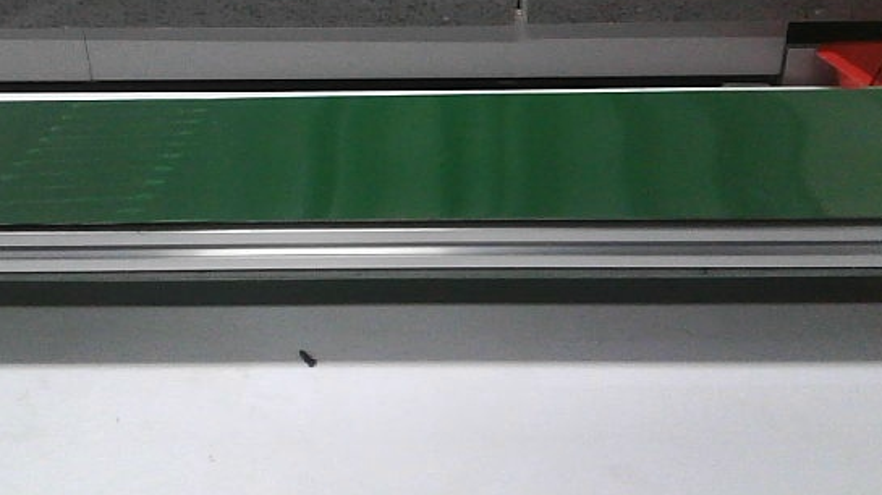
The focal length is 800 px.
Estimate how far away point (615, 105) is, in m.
0.448
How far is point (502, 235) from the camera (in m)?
0.346
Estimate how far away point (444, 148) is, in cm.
40.7
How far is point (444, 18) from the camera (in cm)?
65.6
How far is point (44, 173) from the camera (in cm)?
38.7
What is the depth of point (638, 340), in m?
0.371
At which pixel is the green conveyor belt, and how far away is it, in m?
(809, 154), 0.388 m
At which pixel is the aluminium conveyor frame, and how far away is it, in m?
(646, 248), 0.345 m
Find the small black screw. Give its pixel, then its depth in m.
(311, 361), 0.361 m
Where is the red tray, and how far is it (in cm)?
(855, 59), 66.1 cm
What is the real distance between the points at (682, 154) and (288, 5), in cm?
36.8
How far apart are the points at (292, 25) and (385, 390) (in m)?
0.400
